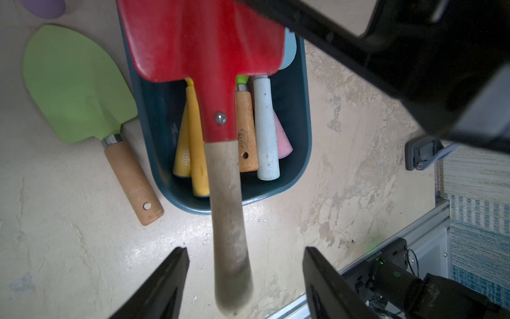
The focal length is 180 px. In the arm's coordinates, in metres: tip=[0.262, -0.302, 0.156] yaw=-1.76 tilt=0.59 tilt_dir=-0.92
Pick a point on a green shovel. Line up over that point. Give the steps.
Green shovel: at (76, 85)
Going straight down, the gripper lands at: (246, 255)
Error right in the image ≈ -0.113 m
Error up in the image ≈ 0.109 m
Image right, in the arm's axes = (cos(yaw), sin(yaw)) = (cos(-1.76), sin(-1.76)) = (-0.188, -0.982)
Image up, in the arm's axes = (-sin(yaw), cos(yaw)) = (0.982, -0.188)
Move = error right * image right + error up * image up = -0.113 * (-0.188, -0.982) + 0.109 * (0.982, -0.188) = (0.128, 0.090) m
New position = tip + move = (0.262, -0.302) + (0.128, 0.090) = (0.390, -0.212) m
Length of the move = sqrt(0.128^2 + 0.090^2) = 0.156 m
Lined up before the move (within 0.02 m)? 0.156 >= 0.02, so no
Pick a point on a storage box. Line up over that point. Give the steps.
Storage box: at (303, 138)
Going straight down, the gripper lands at: (246, 255)
Error right in the image ≈ 0.104 m
Error up in the image ≈ 0.063 m
Image right, in the arm's axes = (cos(yaw), sin(yaw)) = (cos(-1.76), sin(-1.76)) = (-0.188, -0.982)
Image up, in the arm's axes = (-sin(yaw), cos(yaw)) = (0.982, -0.188)
Move = error right * image right + error up * image up = 0.104 * (-0.188, -0.982) + 0.063 * (0.982, -0.188) = (0.042, -0.114) m
New position = tip + move = (0.262, -0.302) + (0.042, -0.114) = (0.304, -0.416) m
Length of the move = sqrt(0.042^2 + (-0.114)^2) = 0.121 m
Lined up before the move (within 0.02 m)? 0.121 >= 0.02, so no
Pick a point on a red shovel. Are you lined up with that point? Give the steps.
Red shovel: at (203, 42)
Going straight down, the gripper lands at: (246, 255)
Error right in the image ≈ -0.022 m
Error up in the image ≈ 0.095 m
Image right, in the arm's axes = (cos(yaw), sin(yaw)) = (cos(-1.76), sin(-1.76)) = (-0.188, -0.982)
Image up, in the arm's axes = (-sin(yaw), cos(yaw)) = (0.982, -0.188)
Move = error right * image right + error up * image up = -0.022 * (-0.188, -0.982) + 0.095 * (0.982, -0.188) = (0.097, 0.004) m
New position = tip + move = (0.262, -0.302) + (0.097, 0.004) = (0.359, -0.298) m
Length of the move = sqrt(0.097^2 + 0.004^2) = 0.097 m
Lined up (within 0.02 m)? 0.097 >= 0.02, so no
